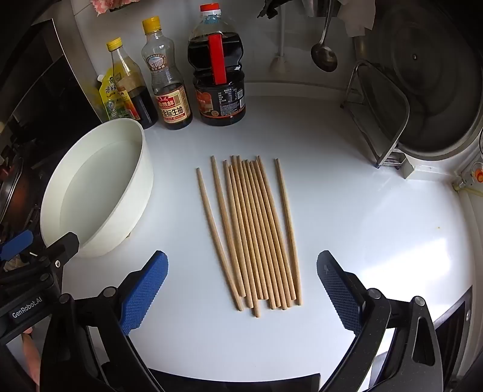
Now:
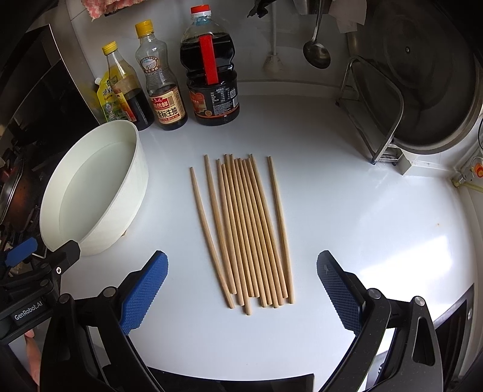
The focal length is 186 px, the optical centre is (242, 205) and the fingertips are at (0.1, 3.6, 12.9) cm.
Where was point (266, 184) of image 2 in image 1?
[274, 187]
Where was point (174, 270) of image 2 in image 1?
[180, 272]
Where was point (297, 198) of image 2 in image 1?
[304, 200]
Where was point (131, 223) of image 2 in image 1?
[136, 225]
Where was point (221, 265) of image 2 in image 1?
[230, 267]
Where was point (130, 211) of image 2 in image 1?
[135, 212]
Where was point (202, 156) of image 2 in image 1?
[208, 157]
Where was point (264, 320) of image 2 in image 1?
[271, 322]
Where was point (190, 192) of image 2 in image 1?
[196, 193]
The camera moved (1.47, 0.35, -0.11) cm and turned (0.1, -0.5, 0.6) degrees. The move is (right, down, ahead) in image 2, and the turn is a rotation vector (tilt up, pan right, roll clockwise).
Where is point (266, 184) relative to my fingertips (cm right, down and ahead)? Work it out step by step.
Match in image 1: (274, 187)
Lens distortion: small
Without the rotation = (274, 187) rotated by (-0.1, 0.5, -0.6) degrees = (275, 187)
Parallax in x = 275 − 266 = 9 px, too small to triangulate
Depth by eye ≈ 29.7 cm
Right of the camera = (x − centre x) × depth ÷ focal length = (266 − 242) × 29.7 ÷ 186 = 3.8 cm
Down from the camera = (y − centre y) × depth ÷ focal length = (184 − 205) × 29.7 ÷ 186 = -3.4 cm
From the fingertips = (right, down, depth) − fingertips = (3.8, -3.4, 29.7) − (0.1, 3.6, 12.9) = (3.7, -7.0, 16.8) cm
Would closing now pinch that exact spot? no
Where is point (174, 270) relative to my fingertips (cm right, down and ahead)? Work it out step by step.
Match in image 1: (180, 272)
Lens distortion: too large to triangulate
Depth by eye ≈ 24.0 cm
Right of the camera ≈ -9.6 cm
Down from the camera ≈ 9.3 cm
From the fingertips = (right, down, depth) − fingertips = (-9.6, 9.3, 24.0) − (0.1, 3.6, 12.9) = (-9.7, 5.7, 11.1) cm
Would closing now pinch that exact spot? no
